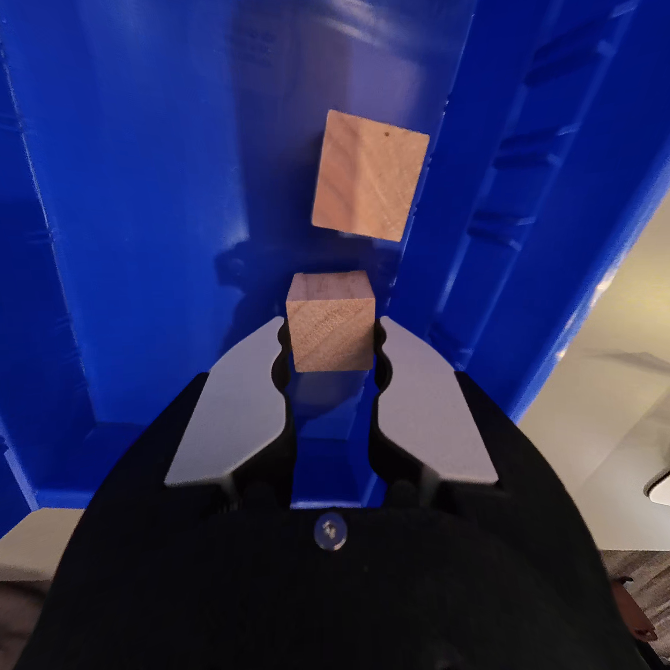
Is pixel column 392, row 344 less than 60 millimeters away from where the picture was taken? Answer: no
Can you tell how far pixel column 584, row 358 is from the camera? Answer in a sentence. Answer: I'd say 214 millimeters.
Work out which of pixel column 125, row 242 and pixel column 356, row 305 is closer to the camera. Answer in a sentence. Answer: Pixel column 356, row 305 is nearer the lens.
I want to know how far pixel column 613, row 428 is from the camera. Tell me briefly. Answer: 255 millimeters, roughly.
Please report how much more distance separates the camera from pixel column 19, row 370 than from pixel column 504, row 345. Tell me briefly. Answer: Roughly 46 millimeters farther from the camera.
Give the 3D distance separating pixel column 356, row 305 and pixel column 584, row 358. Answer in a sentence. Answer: That's roughly 205 millimeters.
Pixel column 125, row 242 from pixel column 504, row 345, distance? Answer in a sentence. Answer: That's roughly 180 millimeters.
